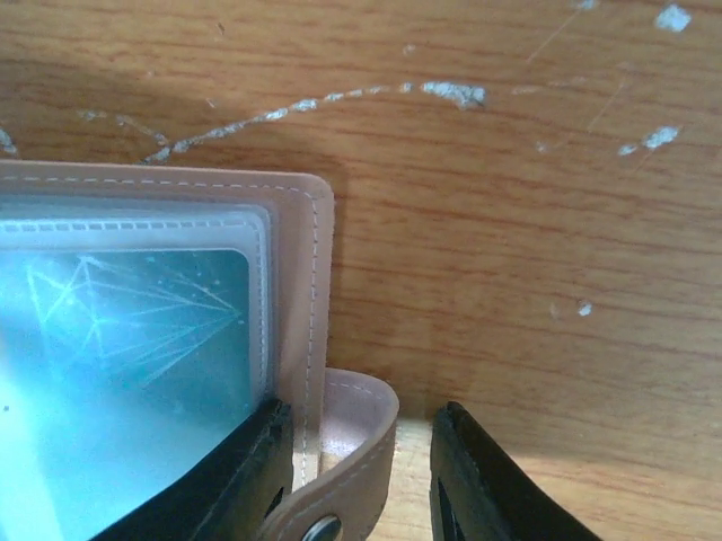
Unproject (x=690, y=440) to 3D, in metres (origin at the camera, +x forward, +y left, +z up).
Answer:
(0.090, -0.068, -0.035)

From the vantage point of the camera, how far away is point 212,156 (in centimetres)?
8.5

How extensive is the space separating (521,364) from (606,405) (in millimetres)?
20

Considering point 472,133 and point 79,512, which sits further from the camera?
point 79,512

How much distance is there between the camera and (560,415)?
0.09 metres

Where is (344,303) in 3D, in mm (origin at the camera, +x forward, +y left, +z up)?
(91, 3, -7)

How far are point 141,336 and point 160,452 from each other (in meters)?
0.03

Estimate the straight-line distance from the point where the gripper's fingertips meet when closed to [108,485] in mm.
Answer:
63

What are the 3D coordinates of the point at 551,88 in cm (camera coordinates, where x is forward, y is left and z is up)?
(7.3, -3.2, 3.0)

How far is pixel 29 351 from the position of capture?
0.296 feet

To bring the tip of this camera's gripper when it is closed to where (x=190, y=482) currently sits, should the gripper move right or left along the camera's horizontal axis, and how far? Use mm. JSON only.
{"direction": "left", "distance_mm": 24}

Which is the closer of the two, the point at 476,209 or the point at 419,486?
the point at 476,209

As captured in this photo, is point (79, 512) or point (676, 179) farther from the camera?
point (79, 512)

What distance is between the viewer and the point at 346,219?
8.5cm

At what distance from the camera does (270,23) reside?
76 mm

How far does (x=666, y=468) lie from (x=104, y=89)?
0.452 feet

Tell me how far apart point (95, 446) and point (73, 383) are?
0.64 inches

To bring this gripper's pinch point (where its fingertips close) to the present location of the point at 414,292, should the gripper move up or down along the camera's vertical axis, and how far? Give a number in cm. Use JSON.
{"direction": "up", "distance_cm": 2.8}

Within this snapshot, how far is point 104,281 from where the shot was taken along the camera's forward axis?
84mm

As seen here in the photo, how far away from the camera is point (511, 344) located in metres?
0.09

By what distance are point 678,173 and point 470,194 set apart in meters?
0.04

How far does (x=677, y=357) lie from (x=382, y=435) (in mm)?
60

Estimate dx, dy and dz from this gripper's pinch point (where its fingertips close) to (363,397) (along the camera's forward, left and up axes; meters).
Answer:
(-0.004, 0.001, 0.006)

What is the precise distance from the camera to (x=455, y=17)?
0.237ft

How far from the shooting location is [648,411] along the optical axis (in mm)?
89
